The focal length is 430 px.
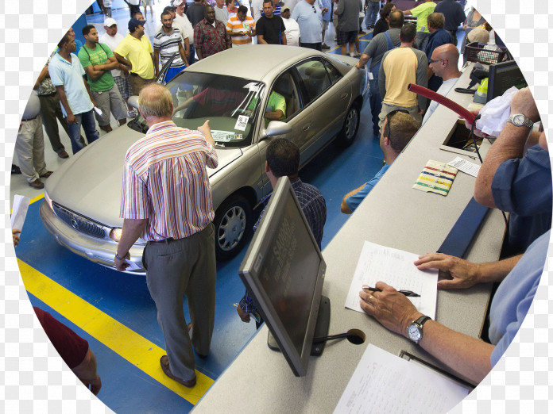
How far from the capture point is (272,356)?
180 cm

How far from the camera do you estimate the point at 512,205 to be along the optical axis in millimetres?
1927

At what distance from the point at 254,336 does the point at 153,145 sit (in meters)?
1.20

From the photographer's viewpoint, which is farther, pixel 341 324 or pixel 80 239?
pixel 80 239

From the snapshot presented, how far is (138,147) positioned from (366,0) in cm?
1353

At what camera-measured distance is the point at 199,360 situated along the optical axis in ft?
10.8

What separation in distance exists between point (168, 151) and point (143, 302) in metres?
1.88

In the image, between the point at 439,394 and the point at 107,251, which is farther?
the point at 107,251

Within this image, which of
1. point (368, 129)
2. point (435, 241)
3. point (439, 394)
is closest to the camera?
point (439, 394)

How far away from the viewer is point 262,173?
4267 millimetres

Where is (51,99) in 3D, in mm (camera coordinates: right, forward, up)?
(-2930, 5611, 1401)

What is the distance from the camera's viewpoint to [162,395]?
9.97 ft

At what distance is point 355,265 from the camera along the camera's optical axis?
7.33ft

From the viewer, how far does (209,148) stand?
2.71 metres

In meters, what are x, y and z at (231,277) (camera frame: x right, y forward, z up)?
(-0.42, 4.00, -0.66)

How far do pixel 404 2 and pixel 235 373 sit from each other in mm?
15035

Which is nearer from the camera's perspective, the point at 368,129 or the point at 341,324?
the point at 341,324

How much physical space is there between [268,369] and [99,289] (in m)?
2.71

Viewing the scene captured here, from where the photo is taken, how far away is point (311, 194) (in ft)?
8.37

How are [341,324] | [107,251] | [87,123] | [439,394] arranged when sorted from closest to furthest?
1. [439,394]
2. [341,324]
3. [107,251]
4. [87,123]

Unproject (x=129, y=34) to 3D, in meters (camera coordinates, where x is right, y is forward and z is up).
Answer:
(-2.20, 6.47, 2.60)

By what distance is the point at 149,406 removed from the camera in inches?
117

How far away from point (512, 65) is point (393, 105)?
1.74 m
